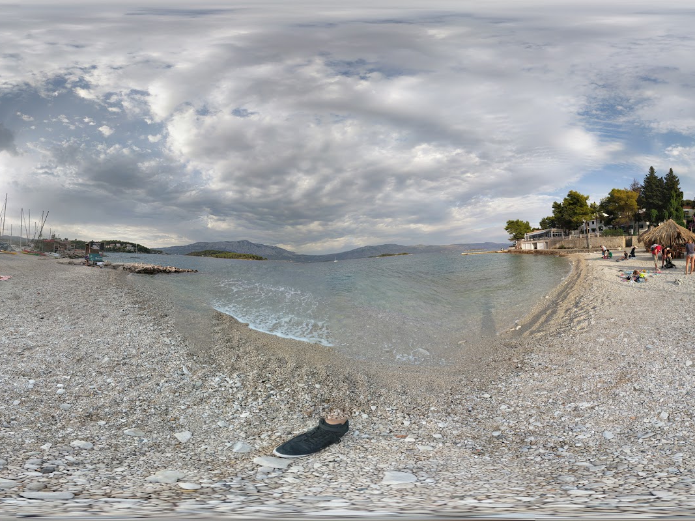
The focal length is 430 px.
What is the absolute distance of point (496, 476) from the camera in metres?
5.05

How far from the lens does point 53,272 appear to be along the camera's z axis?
22.6m

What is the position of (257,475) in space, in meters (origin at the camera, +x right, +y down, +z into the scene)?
(-1.06, 2.55, 5.06)

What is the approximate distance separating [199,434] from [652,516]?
223 inches

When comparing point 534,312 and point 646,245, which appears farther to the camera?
point 646,245

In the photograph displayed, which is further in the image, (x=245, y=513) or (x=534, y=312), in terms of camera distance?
(x=534, y=312)

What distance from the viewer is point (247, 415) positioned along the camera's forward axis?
7062mm

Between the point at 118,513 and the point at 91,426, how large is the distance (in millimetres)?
3606

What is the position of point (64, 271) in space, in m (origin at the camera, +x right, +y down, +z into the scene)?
(-15.33, 0.64, 23.52)

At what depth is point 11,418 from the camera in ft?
22.6

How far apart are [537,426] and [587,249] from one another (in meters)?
52.8

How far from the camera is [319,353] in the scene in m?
10.7

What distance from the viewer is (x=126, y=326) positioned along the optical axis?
38.9 feet

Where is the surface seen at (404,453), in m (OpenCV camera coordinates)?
(0.79, 2.64, 5.79)

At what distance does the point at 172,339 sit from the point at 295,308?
7.25m

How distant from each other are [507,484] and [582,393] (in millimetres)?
4136

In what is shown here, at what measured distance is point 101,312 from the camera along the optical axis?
43.6ft

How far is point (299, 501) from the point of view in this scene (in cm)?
413

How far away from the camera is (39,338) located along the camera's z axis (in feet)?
35.4

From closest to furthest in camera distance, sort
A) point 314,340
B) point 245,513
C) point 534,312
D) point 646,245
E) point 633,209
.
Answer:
point 245,513, point 314,340, point 534,312, point 646,245, point 633,209

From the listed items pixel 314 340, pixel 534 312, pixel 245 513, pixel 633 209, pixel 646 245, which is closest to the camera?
pixel 245 513

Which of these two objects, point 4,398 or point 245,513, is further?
point 4,398

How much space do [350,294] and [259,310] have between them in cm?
597
